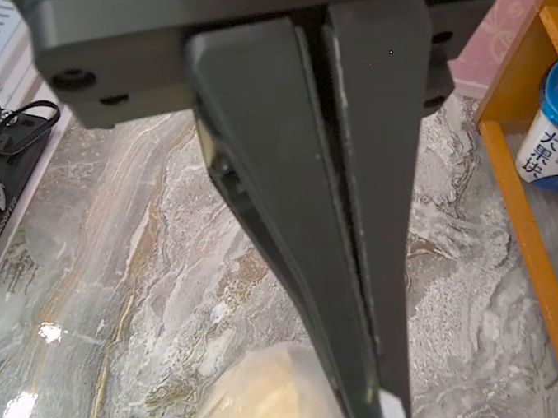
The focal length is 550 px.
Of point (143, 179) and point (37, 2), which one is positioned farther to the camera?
point (143, 179)

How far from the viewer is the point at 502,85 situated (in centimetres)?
50.5

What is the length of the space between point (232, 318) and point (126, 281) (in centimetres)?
9.0

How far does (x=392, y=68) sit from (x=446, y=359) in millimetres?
391

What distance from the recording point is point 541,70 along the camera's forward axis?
0.49 meters

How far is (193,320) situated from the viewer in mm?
448

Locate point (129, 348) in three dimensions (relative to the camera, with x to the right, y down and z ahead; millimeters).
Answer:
(-109, 97, 434)

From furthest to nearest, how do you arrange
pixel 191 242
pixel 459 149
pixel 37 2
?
pixel 459 149
pixel 191 242
pixel 37 2

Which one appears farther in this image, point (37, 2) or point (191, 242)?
point (191, 242)

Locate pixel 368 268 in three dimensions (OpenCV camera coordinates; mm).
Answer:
(17, 10, 103)

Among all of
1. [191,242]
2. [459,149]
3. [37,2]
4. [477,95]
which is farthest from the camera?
[477,95]

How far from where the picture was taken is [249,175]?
99 mm

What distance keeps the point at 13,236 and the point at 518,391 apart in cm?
42.4

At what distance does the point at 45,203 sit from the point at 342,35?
44.2 cm

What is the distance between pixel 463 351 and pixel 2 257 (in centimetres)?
37.7

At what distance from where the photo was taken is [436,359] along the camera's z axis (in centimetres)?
44.6

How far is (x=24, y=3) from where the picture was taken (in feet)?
0.32

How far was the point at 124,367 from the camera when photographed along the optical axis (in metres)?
0.43

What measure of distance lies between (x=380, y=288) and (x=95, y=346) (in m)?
0.37

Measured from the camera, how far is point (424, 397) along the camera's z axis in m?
0.43

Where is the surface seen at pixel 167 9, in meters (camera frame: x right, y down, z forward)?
(-0.018, -0.032, 0.095)

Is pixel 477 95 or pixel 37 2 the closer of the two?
pixel 37 2

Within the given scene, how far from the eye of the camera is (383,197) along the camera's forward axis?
10.3cm
